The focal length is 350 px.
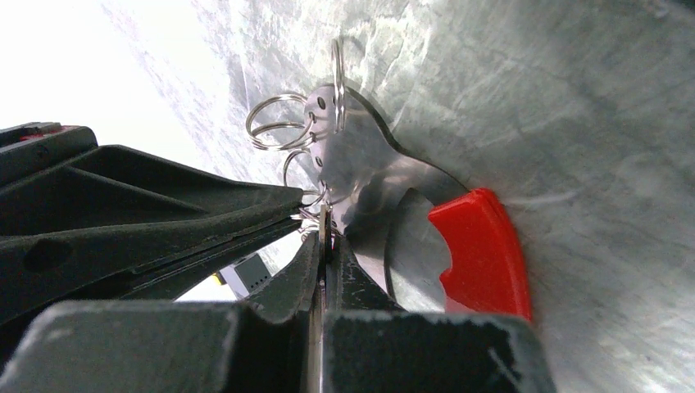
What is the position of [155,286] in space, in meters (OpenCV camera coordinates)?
(-0.058, 0.027, 0.107)

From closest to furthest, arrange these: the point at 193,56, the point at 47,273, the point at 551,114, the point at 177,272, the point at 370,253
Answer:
1. the point at 551,114
2. the point at 47,273
3. the point at 177,272
4. the point at 370,253
5. the point at 193,56

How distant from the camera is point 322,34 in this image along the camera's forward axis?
3.93 inches

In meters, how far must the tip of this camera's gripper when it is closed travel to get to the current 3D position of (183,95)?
0.182

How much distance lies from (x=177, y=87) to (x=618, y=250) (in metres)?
0.277

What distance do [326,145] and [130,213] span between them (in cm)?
7.0

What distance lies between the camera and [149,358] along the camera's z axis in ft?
0.102

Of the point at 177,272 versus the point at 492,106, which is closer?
the point at 492,106

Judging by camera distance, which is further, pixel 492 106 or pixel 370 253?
pixel 370 253

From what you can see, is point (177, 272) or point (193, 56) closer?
point (177, 272)

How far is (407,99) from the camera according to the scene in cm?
8.7

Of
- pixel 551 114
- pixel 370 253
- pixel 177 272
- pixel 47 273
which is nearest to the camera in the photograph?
pixel 551 114

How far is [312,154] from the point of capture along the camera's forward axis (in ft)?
0.436

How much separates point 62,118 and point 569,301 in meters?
0.883

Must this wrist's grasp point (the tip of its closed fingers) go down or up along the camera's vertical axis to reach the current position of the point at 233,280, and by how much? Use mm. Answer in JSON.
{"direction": "down", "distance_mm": 68}

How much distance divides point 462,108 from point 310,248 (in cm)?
6.9

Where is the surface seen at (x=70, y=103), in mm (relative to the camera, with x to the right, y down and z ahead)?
(-536, -185, 680)

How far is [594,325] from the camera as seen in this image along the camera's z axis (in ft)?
0.252

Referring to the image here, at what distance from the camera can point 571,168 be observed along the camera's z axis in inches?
2.51

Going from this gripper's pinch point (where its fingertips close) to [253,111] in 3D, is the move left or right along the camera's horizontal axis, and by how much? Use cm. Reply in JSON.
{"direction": "left", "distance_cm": 3.7}

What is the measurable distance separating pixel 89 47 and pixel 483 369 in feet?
2.680

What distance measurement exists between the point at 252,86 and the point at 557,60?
0.127 meters

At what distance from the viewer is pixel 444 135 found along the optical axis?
3.27 inches

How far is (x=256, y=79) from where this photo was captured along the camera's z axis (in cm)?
14.8

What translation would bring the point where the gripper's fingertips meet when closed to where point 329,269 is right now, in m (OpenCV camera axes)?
(0.001, 0.003, -0.048)

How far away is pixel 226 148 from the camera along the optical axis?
0.237 metres

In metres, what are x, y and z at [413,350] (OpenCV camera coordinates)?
(0.006, 0.014, 0.032)
